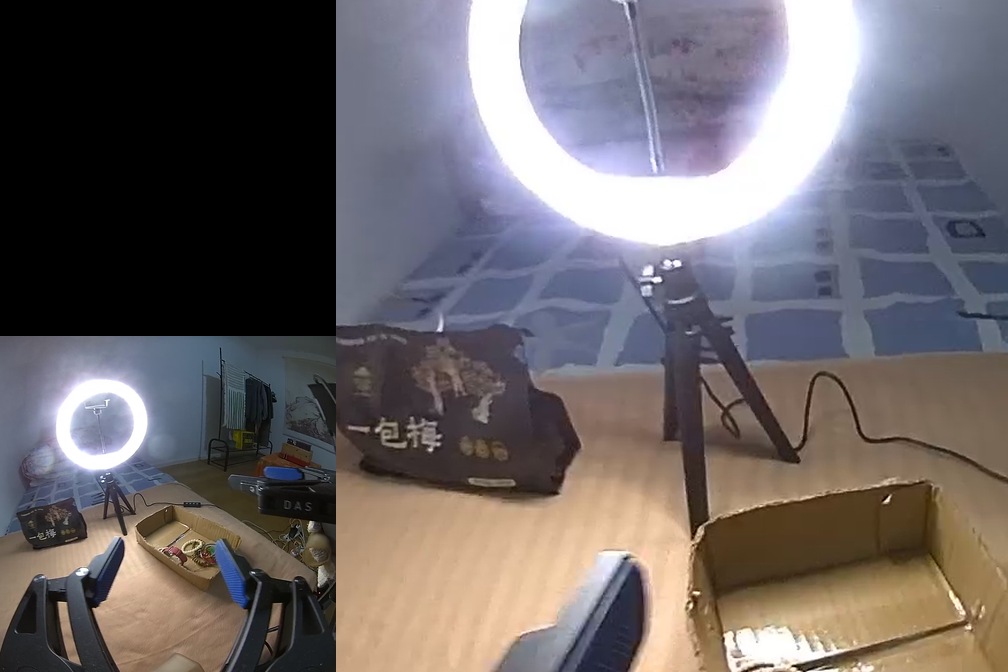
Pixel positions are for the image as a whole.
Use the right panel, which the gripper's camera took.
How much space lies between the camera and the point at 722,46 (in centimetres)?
112.3

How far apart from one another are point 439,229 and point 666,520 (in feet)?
3.017

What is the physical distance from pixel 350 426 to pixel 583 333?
319 millimetres

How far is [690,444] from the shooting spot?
20.37 inches

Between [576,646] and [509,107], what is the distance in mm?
431

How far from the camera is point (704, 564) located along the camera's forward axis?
1.432 feet

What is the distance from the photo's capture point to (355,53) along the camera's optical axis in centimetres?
97.3

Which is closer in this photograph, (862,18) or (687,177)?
(687,177)

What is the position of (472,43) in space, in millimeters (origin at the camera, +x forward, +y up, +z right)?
(447, 197, -146)

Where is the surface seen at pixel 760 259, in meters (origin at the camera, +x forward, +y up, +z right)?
(0.999, 0.109, 0.123)

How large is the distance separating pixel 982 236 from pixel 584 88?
2.502 ft

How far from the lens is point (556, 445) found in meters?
0.593

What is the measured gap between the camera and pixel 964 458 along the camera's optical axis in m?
0.542

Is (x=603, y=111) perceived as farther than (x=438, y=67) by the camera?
No

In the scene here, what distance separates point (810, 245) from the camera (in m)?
1.029

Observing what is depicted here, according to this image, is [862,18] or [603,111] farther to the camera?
[862,18]

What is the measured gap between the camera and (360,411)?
0.616m

